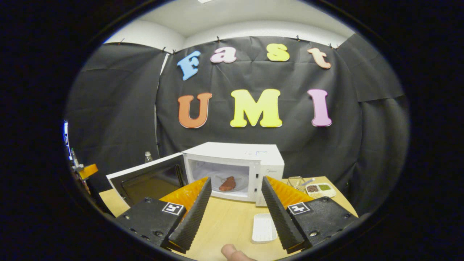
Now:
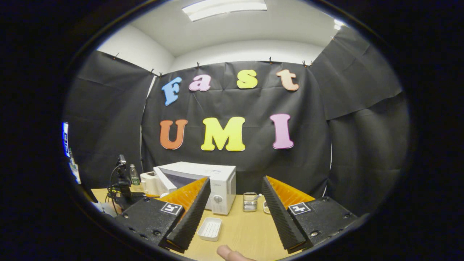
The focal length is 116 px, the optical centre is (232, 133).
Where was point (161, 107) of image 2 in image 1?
[177, 82]
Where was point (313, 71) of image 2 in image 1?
[340, 54]
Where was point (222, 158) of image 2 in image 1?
[256, 136]
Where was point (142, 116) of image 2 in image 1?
[156, 95]
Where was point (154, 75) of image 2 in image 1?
[167, 53]
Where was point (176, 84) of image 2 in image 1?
[194, 58]
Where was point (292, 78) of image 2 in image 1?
[323, 57]
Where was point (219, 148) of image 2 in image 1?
[252, 123]
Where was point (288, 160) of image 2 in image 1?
[325, 139]
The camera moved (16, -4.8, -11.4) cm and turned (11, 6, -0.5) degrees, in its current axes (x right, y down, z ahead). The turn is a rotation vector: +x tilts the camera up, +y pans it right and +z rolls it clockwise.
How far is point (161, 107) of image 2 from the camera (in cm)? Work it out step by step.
In image 1: (177, 82)
Lens distortion: too large to triangulate
Estimated depth ≈ 99.7 cm
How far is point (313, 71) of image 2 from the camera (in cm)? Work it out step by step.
In image 1: (340, 54)
Lens distortion: too large to triangulate
Estimated depth ≈ 82.0 cm
